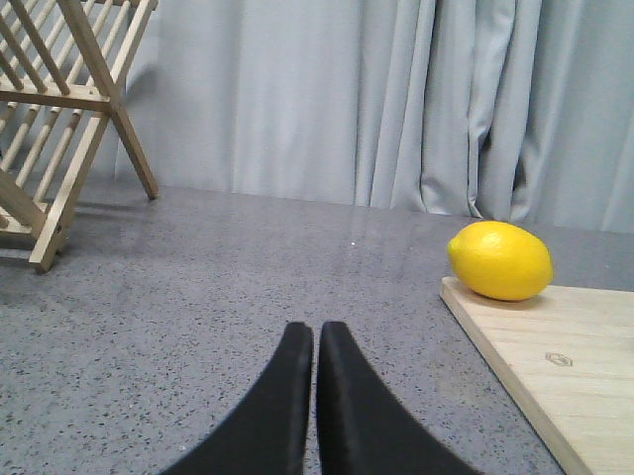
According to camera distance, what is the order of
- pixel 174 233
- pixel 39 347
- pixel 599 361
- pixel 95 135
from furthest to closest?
pixel 174 233
pixel 95 135
pixel 599 361
pixel 39 347

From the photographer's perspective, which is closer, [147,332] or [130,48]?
[147,332]

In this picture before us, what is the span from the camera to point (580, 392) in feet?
0.971

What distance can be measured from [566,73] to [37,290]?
722 mm

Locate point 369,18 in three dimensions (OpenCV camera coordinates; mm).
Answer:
(78, -297, 731)

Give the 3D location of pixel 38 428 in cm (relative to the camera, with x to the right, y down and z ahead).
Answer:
(-13.8, 10.5, 24.4)

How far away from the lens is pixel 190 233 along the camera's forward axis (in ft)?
1.842

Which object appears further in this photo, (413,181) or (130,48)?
(413,181)

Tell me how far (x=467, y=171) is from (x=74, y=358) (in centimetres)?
61.2

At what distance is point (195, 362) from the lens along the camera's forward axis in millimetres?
313

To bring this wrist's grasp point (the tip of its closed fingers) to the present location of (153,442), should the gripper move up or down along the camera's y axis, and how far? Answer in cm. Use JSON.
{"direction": "down", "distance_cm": 7.8}

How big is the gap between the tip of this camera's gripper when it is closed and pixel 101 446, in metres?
0.177

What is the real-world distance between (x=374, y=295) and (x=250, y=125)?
1.358 ft

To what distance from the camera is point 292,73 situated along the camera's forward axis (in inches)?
28.97

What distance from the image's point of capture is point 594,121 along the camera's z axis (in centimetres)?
77.7

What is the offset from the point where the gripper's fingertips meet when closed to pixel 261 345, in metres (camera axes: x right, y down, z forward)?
(-0.039, 0.056, 0.224)

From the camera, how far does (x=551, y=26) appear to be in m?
0.718

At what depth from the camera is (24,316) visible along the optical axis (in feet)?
1.136

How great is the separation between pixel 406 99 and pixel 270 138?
0.706ft

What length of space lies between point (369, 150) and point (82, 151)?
1.405ft

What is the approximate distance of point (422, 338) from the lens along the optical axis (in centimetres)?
37.6

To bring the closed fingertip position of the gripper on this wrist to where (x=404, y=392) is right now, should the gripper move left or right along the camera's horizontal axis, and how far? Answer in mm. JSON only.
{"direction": "right", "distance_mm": 55}

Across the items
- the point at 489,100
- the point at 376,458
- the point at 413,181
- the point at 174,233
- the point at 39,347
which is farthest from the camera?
the point at 413,181

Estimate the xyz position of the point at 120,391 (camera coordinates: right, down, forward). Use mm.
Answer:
(-112, 98, 279)

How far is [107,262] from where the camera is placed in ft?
1.482

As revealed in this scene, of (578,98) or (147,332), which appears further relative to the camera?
(578,98)

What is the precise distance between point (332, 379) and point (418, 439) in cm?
2.1
